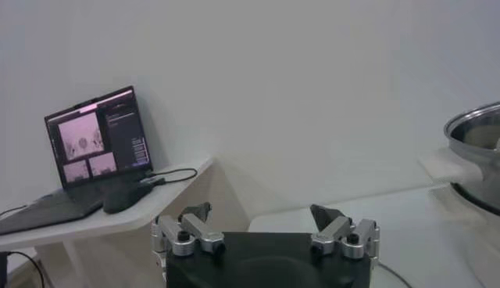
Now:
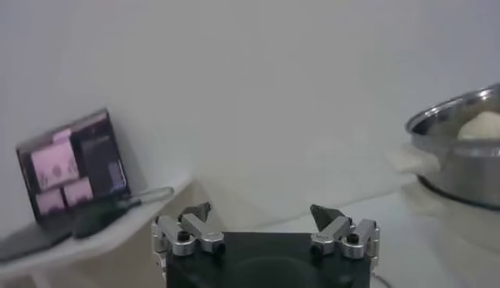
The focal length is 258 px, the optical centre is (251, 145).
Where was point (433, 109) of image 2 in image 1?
[475, 112]
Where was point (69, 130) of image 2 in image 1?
[95, 105]
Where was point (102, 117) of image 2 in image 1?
[128, 94]
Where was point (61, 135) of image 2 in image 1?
[87, 109]
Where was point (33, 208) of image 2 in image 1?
[60, 176]
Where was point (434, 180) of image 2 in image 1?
[473, 190]
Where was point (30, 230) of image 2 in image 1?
[59, 198]
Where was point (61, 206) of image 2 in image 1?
[86, 176]
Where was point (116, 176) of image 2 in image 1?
[140, 152]
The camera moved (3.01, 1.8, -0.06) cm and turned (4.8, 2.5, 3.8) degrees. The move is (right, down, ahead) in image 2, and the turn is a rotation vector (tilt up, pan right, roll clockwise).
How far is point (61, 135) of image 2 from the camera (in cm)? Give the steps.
Match in image 1: (87, 109)
Lens distortion: small
With the camera's turn undone = (87, 109) rotated by (-4.8, -2.5, -3.8) degrees = (71, 142)
Disparity in x = 71 - 61 = 10 px
Pixels from centre = 71 - 251 = -180 px
Depth = (focal length * move right - pixels from centre * move ahead) / disparity = (258 * 3.01 - (-180) * (-0.06)) / 10 = (776.58 - 10.8) / 10 = 765.78 / 10 = 76.6 cm
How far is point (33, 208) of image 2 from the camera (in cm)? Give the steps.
Match in image 1: (60, 176)
Lens distortion: small
With the camera's turn undone = (60, 176) rotated by (-4.8, -2.5, -3.8) degrees = (42, 213)
Disparity in x = 42 - 33 = 9 px, too small to triangulate
Estimated depth: about 80.0 cm
